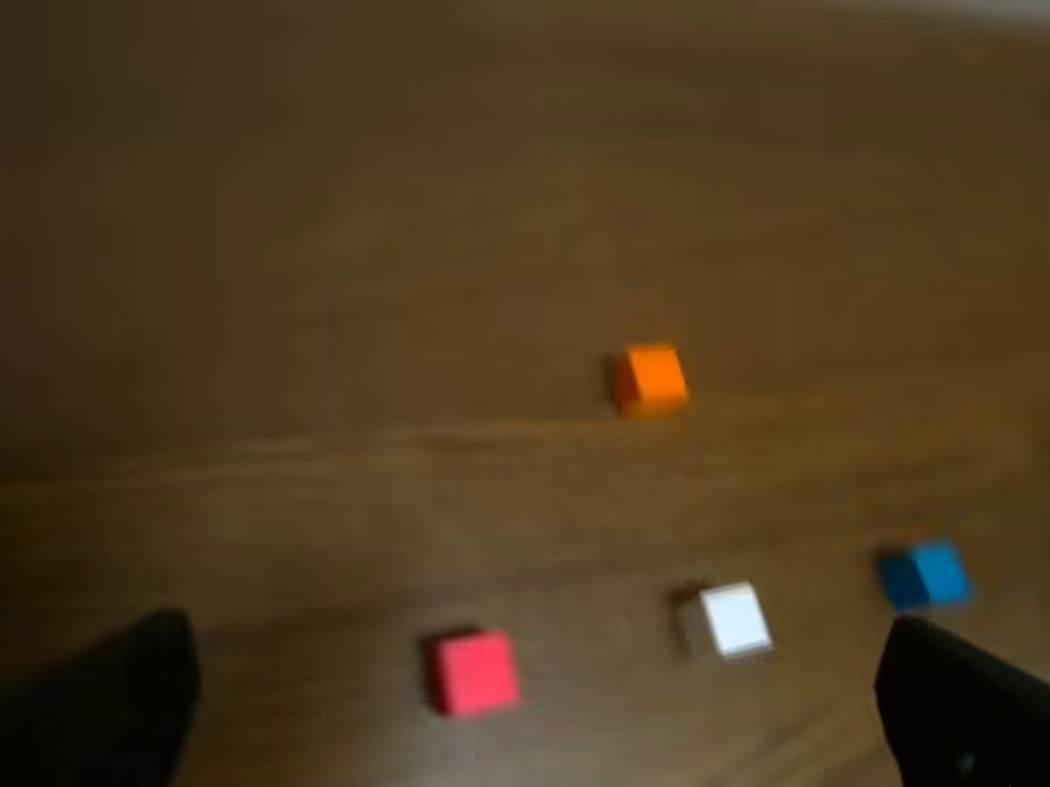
**Question:** Is the white cube at [722, 615]'s width under 1 centimeter?
A) Yes
B) No
**Answer:** B) No

**Question:** Between the blue cube at [922, 571] and the white cube at [722, 615], what's the distance?
A) 5.9 centimeters
B) 12.3 centimeters
**Answer:** B) 12.3 centimeters

**Question:** Verify: width of the red cube at [480, 685] > 7.5 centimeters?
A) Yes
B) No
**Answer:** B) No

**Question:** What's the distance between the orange cube at [648, 385] and the red cube at [480, 685]?
A) 66.4 centimeters
B) 133.6 centimeters
C) 33.0 centimeters
D) 16.4 centimeters
**Answer:** D) 16.4 centimeters

**Question:** Check whether the width of the orange cube at [648, 385] is under 7 centimeters.
A) Yes
B) No
**Answer:** A) Yes

**Question:** Is the breadth of the blue cube at [922, 571] smaller than 1.8 centimeters?
A) Yes
B) No
**Answer:** B) No

